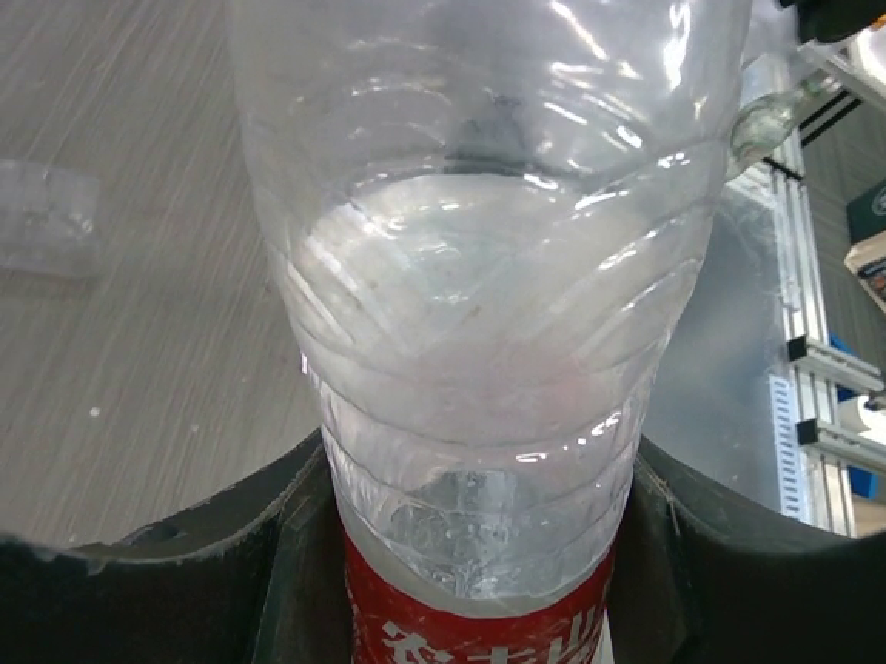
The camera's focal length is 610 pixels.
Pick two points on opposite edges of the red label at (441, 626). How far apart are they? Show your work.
Physical size ≈ 4.3 cm
Opposite edges: (355, 622), (600, 634)
Size in pixels = √((600 − 355)² + (634 − 622)²) = 245 px
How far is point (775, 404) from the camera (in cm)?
73.3
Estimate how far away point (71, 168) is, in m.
0.449
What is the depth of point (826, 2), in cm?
38.6
